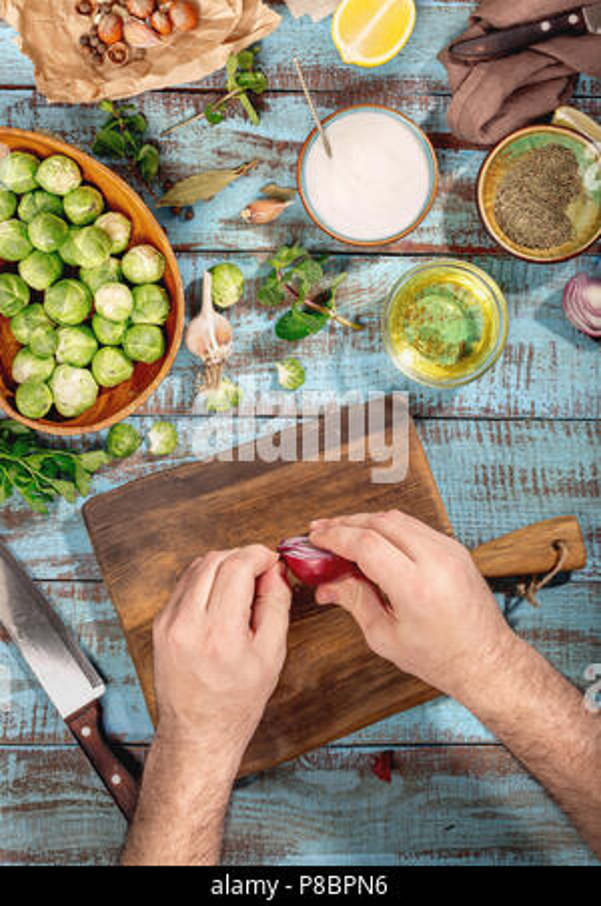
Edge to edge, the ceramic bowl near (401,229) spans 10.8 centimetres.
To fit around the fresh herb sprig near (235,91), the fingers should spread 5.2 centimetres.
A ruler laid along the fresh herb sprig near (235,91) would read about 9.0 centimetres.
